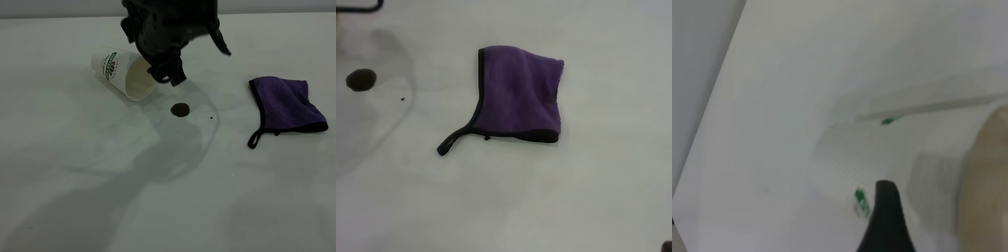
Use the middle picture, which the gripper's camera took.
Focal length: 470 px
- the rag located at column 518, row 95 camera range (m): 0.57
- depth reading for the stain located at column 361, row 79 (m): 0.59
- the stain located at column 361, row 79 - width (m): 0.04
